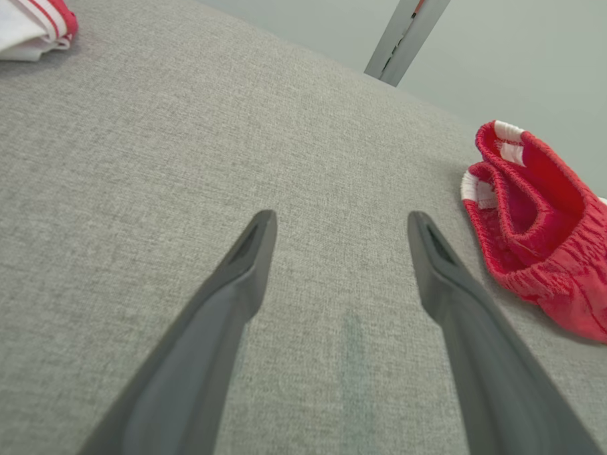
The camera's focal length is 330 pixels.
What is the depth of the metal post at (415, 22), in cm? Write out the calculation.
True size ≈ 7.4 cm
Opposite edges: (395, 10), (430, 32)
Size in the image = √((430 - 395)² + (32 - 10)²) = 41 px
Distance from the camera = focal length × true size / size in the image = 330 × 7.4 / 41 = 59.6 cm
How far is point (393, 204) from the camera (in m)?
0.199
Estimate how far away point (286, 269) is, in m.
0.143
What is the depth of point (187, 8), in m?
0.269
